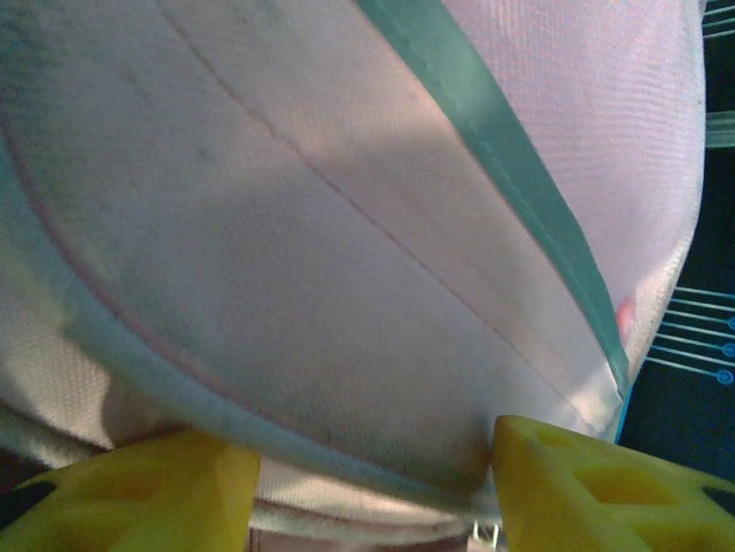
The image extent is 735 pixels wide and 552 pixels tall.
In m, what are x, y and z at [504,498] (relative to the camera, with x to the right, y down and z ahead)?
(0.025, 0.041, 0.081)

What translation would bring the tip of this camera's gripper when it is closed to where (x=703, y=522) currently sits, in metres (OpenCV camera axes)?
(0.040, -0.004, -0.038)

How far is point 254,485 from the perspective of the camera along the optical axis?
8.4 cm

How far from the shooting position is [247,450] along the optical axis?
0.265 feet

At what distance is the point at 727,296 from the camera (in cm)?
60.6

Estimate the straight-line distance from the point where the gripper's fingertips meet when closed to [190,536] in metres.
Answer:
0.04

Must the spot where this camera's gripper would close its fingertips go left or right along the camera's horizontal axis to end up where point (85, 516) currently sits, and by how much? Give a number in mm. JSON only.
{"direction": "left", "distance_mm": 38}

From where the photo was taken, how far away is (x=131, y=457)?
0.07 m

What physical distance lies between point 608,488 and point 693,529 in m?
0.02

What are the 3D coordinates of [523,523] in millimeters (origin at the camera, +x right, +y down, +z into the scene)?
(25, 40, 72)

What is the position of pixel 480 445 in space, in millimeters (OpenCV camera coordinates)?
(27, 40, 104)

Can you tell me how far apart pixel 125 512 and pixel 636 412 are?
0.72 metres

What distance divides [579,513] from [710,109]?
833 mm

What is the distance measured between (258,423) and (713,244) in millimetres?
771

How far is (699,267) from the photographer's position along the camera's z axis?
2.101ft

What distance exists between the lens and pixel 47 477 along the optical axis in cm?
6.5

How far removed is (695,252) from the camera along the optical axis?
65.1 cm

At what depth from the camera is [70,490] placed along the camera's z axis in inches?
2.46

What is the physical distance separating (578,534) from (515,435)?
0.082 feet

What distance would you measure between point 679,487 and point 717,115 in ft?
2.70

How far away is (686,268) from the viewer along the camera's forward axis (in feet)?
2.13
